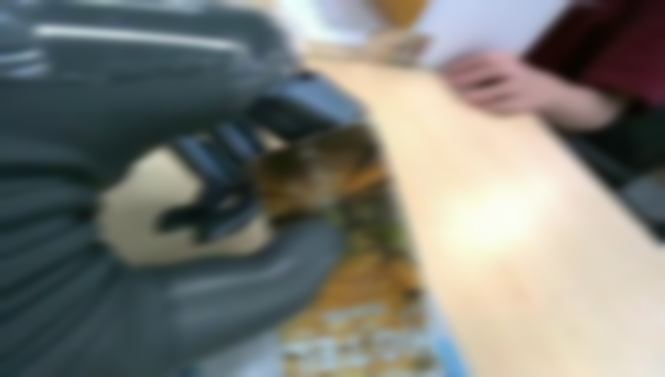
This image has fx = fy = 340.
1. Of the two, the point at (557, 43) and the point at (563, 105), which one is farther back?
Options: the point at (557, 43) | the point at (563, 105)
the point at (557, 43)
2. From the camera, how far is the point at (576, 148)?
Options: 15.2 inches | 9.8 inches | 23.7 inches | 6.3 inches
23.7 inches
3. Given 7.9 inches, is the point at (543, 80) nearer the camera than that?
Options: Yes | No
No
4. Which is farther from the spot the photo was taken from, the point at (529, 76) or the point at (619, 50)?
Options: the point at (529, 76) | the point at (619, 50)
the point at (619, 50)
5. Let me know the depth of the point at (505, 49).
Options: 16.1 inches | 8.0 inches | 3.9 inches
16.1 inches
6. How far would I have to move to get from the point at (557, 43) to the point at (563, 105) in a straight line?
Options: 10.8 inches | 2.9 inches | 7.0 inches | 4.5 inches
7.0 inches
